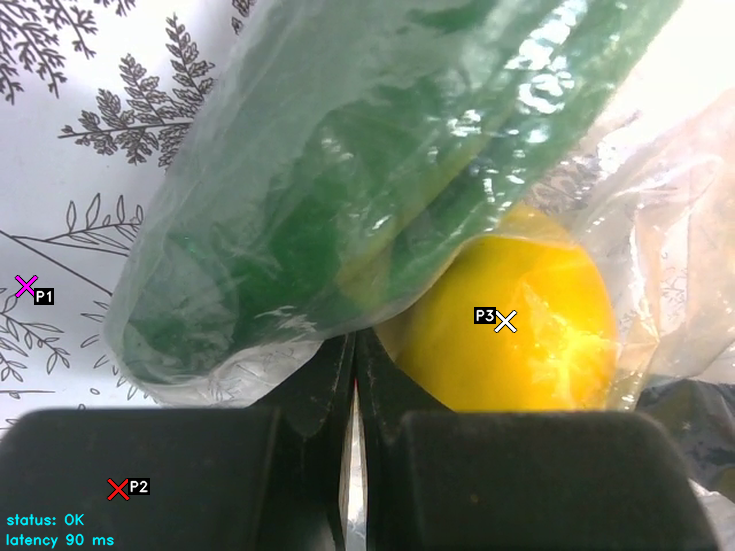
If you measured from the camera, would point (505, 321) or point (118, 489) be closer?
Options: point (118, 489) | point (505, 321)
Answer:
point (118, 489)
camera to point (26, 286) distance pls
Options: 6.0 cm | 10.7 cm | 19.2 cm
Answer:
10.7 cm
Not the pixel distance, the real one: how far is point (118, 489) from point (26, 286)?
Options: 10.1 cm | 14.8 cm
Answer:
10.1 cm
